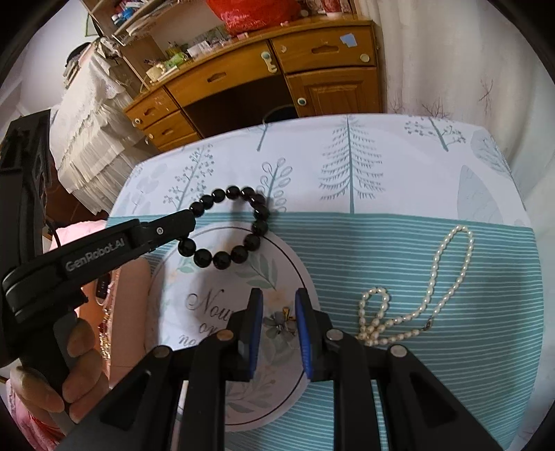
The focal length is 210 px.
Question: is the small grey flower brooch seen at (279, 324) nearer to camera compared to the plate seen at (180, 277)
Answer: yes

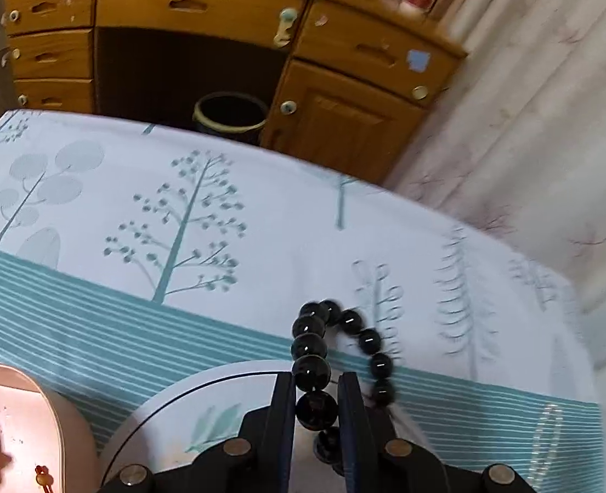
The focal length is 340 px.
Question: is the cloth seen at (148, 211) nearer to camera compared to the round white plate seen at (203, 420)
Answer: no

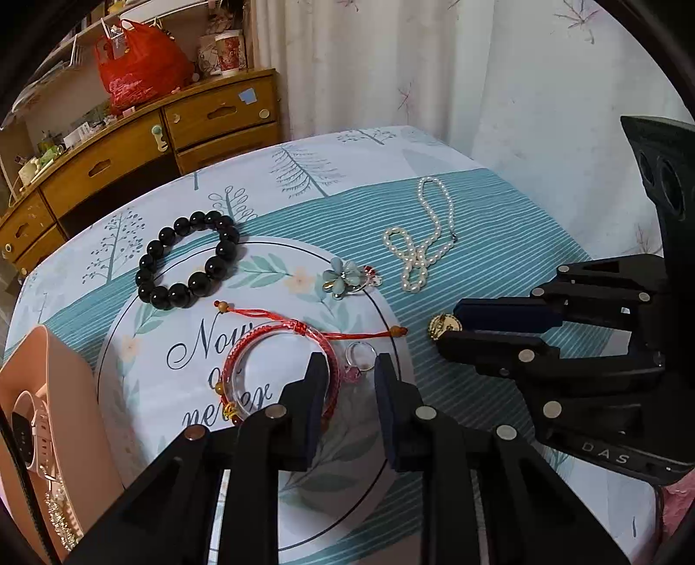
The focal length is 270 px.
Question: is the round printed mat seen at (143, 347) nearer to camera compared to the spot at pixel (388, 185)
Answer: yes

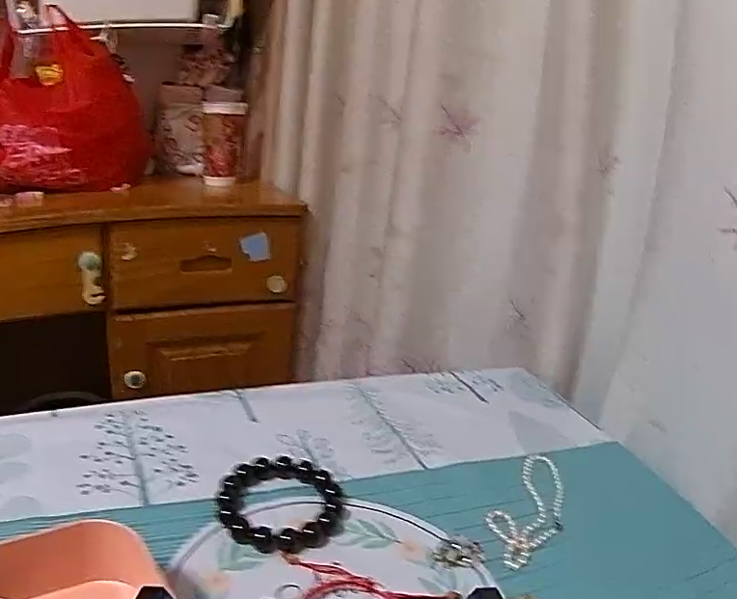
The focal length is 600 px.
Question: is the wooden desk seen at (7, 299) nearer to camera compared to the spot at pixel (458, 536)
Answer: no

